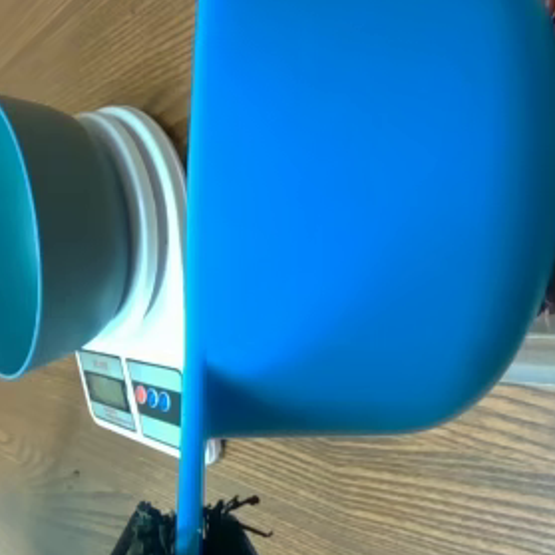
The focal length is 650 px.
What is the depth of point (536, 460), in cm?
23.0
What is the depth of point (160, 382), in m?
0.397
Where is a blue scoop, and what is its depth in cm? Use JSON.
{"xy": [380, 110], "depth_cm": 8.4}
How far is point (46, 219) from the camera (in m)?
0.311
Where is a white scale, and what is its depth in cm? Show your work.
Position in the image: (134, 357)
Opposite edges: (129, 436), (132, 108)
Size in pixels = √((132 − 129)² + (436 − 108)²) = 328 px
True size ≈ 21.7 cm
Distance = focal length × true size / size in pixels = 650 × 21.7 / 328 = 43.0 cm
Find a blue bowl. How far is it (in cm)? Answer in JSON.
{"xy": [32, 191], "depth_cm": 30.9}
